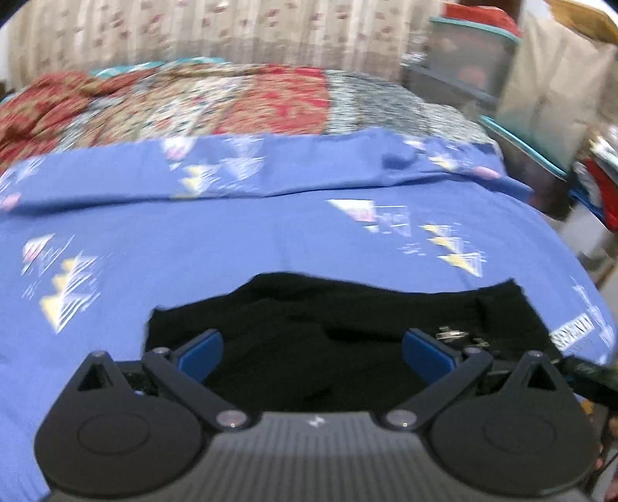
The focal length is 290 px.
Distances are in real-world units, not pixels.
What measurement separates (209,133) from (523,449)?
60.8 centimetres

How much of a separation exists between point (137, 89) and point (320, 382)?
99.3 centimetres

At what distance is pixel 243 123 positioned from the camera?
0.531 m

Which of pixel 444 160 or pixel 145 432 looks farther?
pixel 444 160

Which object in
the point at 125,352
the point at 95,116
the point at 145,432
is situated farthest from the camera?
the point at 95,116

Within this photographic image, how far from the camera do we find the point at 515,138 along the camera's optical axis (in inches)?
25.03

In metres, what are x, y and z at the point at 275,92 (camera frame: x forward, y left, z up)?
(0.639, 0.106, 0.442)

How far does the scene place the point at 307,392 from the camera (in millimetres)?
208

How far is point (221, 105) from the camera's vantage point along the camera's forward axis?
54.3 centimetres

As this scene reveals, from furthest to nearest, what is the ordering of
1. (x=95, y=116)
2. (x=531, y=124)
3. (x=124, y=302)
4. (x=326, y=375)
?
(x=531, y=124), (x=95, y=116), (x=124, y=302), (x=326, y=375)

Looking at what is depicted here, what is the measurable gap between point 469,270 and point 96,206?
653 millimetres

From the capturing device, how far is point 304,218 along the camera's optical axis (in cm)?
45.1

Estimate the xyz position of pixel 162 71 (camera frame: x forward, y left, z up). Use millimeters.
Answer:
(736, 543, 685)

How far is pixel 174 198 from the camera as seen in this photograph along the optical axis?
17.70 inches

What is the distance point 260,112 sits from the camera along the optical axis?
1.821ft

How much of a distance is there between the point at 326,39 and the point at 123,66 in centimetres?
89.0

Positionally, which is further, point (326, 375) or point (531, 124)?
point (531, 124)

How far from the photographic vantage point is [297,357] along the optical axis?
22.2 centimetres

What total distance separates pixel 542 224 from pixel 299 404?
0.697 meters

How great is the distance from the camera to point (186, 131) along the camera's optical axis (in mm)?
491

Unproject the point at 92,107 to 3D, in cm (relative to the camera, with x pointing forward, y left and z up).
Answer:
(49.1, 58.1, 40.9)

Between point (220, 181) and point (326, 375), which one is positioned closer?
point (326, 375)

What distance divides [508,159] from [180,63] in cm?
116.4
